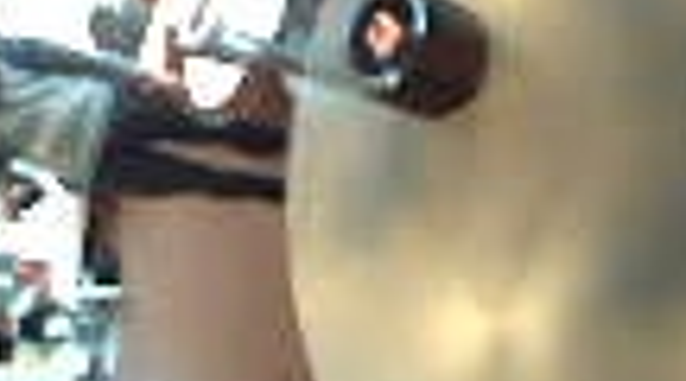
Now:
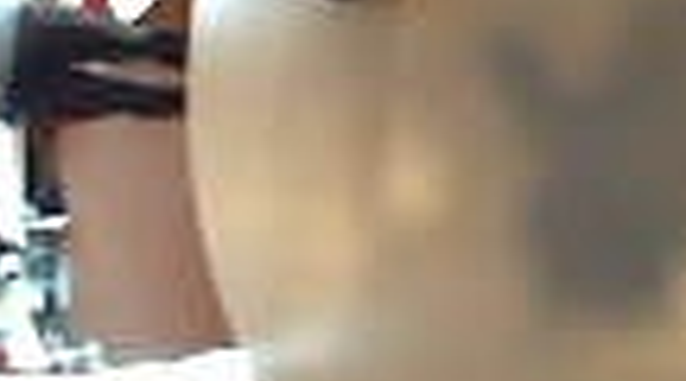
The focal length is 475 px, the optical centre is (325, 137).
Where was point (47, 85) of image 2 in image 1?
[124, 163]
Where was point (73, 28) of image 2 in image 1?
[152, 112]
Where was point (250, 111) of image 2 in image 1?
[346, 204]
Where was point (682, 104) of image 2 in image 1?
out of view
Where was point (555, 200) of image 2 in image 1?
[601, 282]
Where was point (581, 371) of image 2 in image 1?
out of view
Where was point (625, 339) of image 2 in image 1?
out of view
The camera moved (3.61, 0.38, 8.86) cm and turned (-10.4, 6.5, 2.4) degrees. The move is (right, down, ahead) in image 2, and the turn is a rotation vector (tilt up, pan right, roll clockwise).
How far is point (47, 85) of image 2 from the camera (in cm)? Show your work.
In image 1: (124, 163)
Lens distortion: too large to triangulate
Depth by eye ~ 135.6 cm
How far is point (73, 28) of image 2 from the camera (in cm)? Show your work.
In image 1: (152, 112)
Lens distortion: too large to triangulate
Depth by eye ~ 131.2 cm
